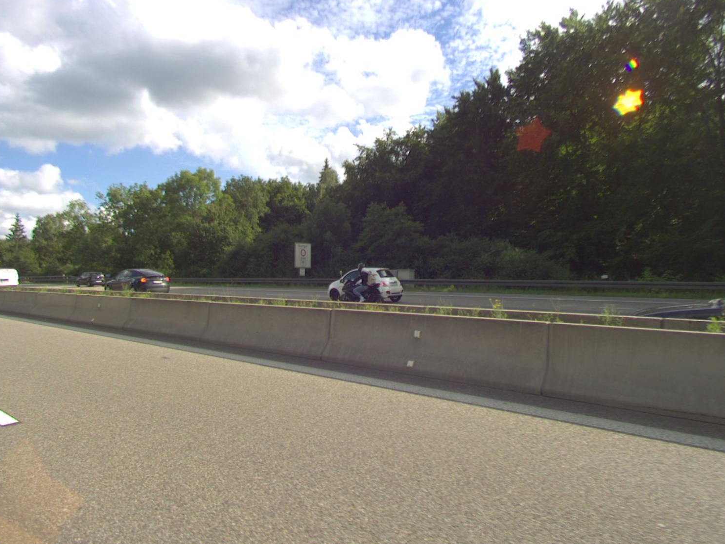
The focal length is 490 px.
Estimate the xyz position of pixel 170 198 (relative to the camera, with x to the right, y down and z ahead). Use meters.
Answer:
(-24.19, -9.03, 60.09)

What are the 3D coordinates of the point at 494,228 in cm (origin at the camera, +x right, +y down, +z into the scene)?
(1164, -377, 4370)

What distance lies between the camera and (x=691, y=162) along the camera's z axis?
94.2 ft

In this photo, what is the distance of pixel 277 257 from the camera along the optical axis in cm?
4752

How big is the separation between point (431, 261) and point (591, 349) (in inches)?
1242

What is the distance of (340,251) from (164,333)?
3093 cm

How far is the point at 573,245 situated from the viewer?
123 ft

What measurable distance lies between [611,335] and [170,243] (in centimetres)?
6170

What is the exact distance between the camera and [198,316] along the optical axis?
408 inches

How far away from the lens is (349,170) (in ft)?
175

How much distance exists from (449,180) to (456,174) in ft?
2.51

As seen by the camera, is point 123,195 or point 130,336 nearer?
point 130,336

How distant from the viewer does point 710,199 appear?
3038 centimetres

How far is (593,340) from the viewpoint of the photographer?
5560 millimetres

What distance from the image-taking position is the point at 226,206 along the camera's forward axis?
62.8 m

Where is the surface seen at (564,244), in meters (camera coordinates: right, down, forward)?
(15.72, -2.14, 38.98)

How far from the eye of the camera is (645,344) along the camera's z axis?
5.24m

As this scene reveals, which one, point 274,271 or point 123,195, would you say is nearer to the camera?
point 274,271

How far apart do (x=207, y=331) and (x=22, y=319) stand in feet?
33.2

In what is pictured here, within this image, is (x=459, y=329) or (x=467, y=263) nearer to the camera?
(x=459, y=329)

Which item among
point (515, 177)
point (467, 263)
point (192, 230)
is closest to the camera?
point (467, 263)

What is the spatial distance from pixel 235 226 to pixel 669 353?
5754 centimetres

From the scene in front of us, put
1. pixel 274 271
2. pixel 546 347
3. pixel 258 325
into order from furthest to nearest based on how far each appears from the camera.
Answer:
pixel 274 271, pixel 258 325, pixel 546 347
